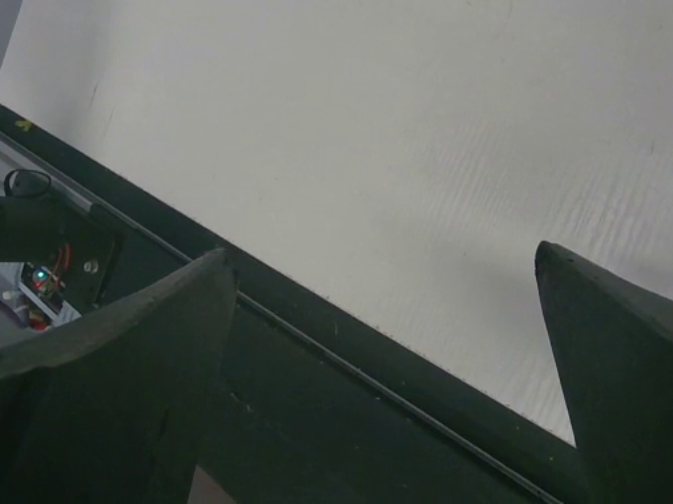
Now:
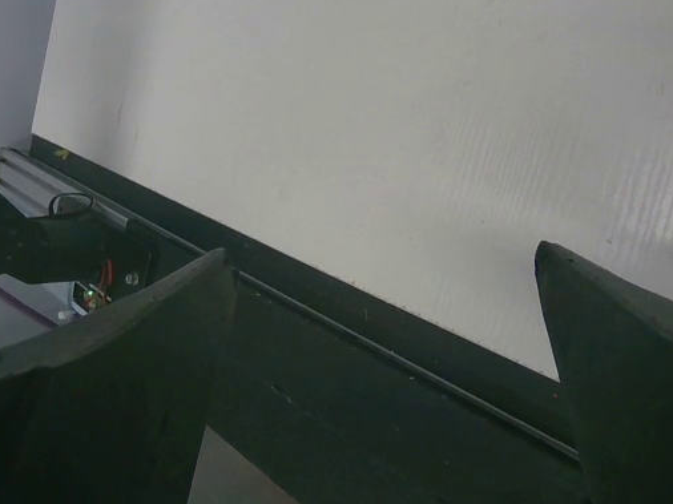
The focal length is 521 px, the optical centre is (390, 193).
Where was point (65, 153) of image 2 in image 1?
[27, 125]
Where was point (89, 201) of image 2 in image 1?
[49, 179]
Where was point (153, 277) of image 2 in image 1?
[114, 267]
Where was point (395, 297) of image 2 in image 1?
[368, 315]
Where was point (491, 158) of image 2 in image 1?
[479, 191]
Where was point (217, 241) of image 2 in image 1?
[187, 237]
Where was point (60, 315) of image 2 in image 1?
[5, 296]
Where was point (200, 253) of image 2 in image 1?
[170, 248]
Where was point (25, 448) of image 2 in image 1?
on the gripper
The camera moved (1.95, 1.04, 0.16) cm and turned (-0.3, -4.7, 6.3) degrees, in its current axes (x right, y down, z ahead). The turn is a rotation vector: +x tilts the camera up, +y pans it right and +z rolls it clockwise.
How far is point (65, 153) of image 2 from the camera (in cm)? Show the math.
Same point in image 1: (27, 125)
Lens distortion: small
With the camera's turn undone = (27, 125) rotated by (0.3, 4.7, -6.3) degrees = (82, 162)
Disparity in x = 82 - 65 = 17 px
Pixels from centre = 82 - 390 = -308 px
Depth = (focal length × move right - pixels from centre × move ahead) / disparity = (521 × 1.95 - (-308) × 0.16) / 17 = (1015.95 - (-49.28)) / 17 = 1065.23 / 17 = 62.7 cm
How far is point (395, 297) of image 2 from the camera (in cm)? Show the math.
Same point in image 1: (368, 315)
Lens distortion: small
With the camera's turn undone = (368, 315) rotated by (0.3, 4.7, -6.3) degrees = (424, 312)
Disparity in x = 424 - 395 = 29 px
Pixels from centre = 424 - 390 = 34 px
Depth = (focal length × move right - pixels from centre × move ahead) / disparity = (521 × 1.95 - 34 × 0.16) / 29 = (1015.95 - 5.44) / 29 = 1010.51 / 29 = 34.8 cm
